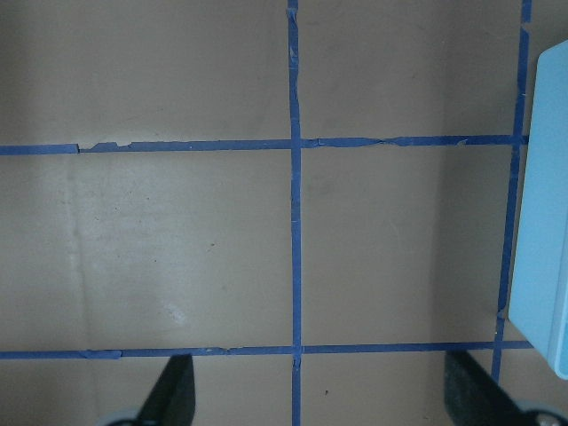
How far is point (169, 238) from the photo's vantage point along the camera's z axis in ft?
1.504

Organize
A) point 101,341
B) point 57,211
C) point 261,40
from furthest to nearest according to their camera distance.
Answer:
point 101,341 > point 57,211 > point 261,40

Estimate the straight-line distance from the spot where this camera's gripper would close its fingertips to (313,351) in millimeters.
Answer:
345

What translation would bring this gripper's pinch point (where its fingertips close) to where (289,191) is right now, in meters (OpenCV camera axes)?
(-0.007, -0.081, 0.289)

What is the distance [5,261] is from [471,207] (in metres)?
0.523

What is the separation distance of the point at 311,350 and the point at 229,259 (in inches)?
5.73

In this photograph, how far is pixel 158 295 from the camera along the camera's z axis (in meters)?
0.472

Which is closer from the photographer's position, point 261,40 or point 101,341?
point 261,40

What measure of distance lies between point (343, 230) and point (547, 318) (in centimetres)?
21.6

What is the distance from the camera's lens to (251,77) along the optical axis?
1.394 feet

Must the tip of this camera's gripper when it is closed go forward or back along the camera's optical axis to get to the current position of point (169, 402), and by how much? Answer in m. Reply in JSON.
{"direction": "back", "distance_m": 0.043}

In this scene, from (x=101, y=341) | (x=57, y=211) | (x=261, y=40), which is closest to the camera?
(x=261, y=40)

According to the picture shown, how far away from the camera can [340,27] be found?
16.38 inches

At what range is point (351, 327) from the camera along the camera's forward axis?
1.580ft

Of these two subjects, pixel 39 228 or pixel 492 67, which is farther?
pixel 39 228

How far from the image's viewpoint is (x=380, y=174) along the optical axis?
44.6 cm

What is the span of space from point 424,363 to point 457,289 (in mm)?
98

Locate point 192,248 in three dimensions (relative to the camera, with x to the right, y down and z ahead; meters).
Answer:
(-0.105, 0.039, 0.461)

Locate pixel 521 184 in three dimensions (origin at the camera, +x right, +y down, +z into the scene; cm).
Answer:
(25.7, -3.2, 44.9)

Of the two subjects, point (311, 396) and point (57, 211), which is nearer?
point (57, 211)

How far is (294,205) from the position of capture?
0.452 meters

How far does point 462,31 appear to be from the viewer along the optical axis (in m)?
0.418

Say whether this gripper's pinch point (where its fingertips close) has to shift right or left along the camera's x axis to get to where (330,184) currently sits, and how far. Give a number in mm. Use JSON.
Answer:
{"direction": "right", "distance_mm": 37}

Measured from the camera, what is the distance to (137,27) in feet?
1.358

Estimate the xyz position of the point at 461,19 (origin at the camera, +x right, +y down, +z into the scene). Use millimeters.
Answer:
(177, -196, 415)

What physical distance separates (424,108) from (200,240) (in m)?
0.280

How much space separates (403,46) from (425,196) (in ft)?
0.519
